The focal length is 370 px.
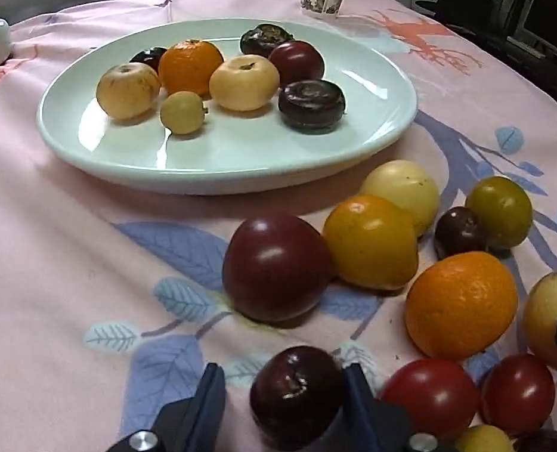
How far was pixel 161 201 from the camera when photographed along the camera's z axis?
179 millimetres

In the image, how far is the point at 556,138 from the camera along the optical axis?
0.897 feet

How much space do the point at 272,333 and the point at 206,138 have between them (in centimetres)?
13.1

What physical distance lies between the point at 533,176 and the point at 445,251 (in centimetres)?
15.5

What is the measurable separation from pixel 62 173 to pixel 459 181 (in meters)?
0.245

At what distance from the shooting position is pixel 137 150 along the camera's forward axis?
0.662 feet

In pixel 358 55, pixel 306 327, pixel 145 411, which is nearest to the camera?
pixel 145 411

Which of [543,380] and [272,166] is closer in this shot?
[543,380]

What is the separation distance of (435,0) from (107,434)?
5.284 ft

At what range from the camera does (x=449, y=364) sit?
104 mm

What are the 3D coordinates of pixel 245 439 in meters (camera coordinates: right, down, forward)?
(-0.011, 0.068, 0.103)

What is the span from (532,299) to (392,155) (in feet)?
0.443

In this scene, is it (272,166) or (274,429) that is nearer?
(274,429)

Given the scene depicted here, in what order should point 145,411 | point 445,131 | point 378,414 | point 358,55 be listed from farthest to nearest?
point 358,55, point 445,131, point 145,411, point 378,414

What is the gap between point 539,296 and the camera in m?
0.104

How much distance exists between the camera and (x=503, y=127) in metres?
0.265

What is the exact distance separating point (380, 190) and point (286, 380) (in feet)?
0.321

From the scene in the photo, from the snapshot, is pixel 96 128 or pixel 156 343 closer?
pixel 156 343

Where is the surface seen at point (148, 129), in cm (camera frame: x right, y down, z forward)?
(-8.2, -6.4, 21.9)

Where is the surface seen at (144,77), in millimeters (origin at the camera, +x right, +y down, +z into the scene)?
(-84, -96, 209)

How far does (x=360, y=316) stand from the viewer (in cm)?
14.1

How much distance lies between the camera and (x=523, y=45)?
90.2 centimetres

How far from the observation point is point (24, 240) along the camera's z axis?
0.157 metres
